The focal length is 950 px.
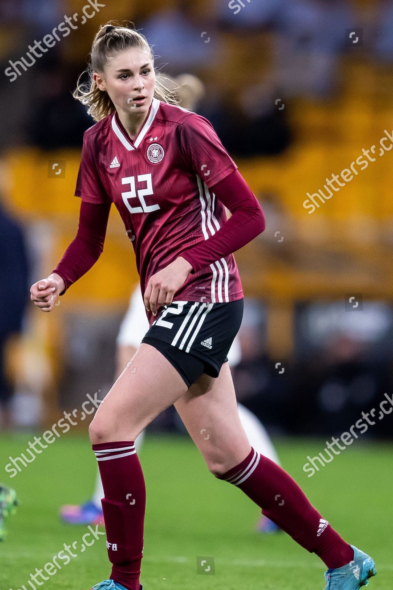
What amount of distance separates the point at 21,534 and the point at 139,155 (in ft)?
9.60

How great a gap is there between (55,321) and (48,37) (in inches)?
179

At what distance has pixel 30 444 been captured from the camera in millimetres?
10241

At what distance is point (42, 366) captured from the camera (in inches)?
506

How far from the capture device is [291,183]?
13.4 meters

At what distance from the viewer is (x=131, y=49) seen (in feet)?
11.7

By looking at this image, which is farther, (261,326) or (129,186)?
(261,326)

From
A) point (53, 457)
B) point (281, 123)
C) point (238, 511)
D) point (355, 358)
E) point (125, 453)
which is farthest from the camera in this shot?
point (281, 123)

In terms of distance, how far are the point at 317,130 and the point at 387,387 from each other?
14.4ft

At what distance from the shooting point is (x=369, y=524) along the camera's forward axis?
6.34 metres

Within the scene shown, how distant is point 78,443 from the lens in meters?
11.2

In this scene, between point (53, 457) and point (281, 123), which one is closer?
point (53, 457)

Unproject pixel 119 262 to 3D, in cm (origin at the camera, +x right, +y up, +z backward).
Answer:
(-106, 45, -1311)

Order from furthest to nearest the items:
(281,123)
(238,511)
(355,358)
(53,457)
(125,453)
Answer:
(281,123) → (355,358) → (53,457) → (238,511) → (125,453)

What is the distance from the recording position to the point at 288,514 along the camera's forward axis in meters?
3.65

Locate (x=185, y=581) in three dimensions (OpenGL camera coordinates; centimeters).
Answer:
(-5, -134, -446)

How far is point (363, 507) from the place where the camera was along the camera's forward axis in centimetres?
707

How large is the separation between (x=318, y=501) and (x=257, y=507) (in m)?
0.52

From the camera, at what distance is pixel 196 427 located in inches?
143

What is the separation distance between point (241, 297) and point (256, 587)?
148 cm

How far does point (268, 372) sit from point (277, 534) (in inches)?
222

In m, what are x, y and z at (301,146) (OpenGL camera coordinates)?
(1.53, 2.16, -13.89)

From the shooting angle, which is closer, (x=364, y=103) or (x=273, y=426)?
(x=273, y=426)
